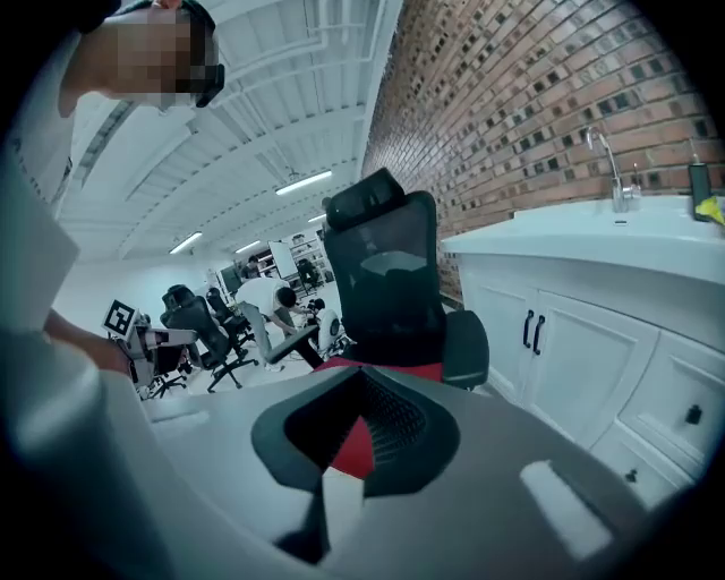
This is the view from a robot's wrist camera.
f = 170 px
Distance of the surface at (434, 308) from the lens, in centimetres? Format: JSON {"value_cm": 54}
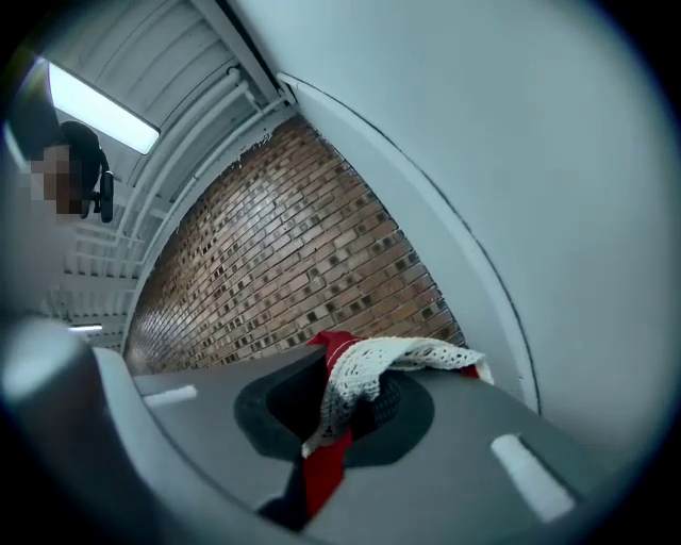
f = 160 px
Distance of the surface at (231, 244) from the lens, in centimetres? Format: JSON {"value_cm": 92}
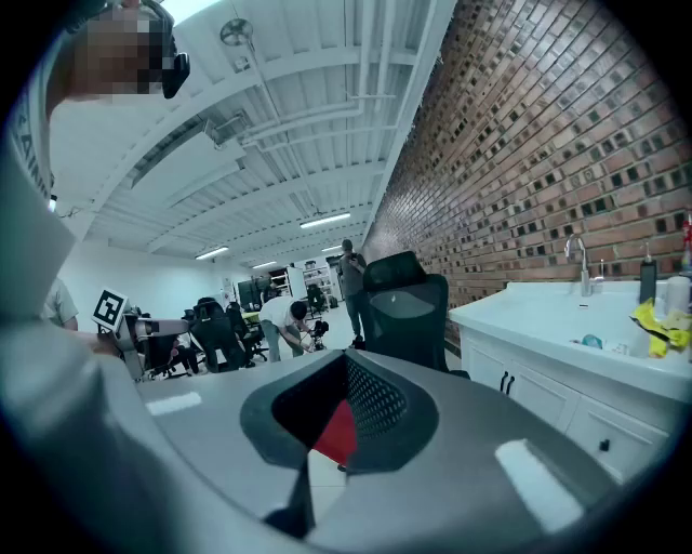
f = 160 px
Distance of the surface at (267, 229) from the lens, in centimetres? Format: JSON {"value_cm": 393}
